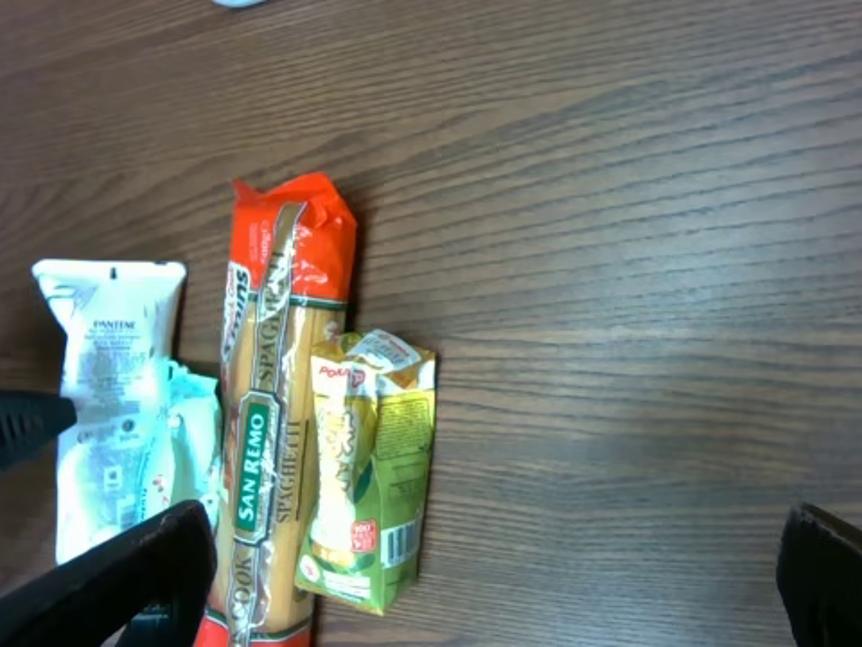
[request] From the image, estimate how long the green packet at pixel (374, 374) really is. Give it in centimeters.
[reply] 13.6
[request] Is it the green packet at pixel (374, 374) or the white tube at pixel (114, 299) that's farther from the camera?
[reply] white tube
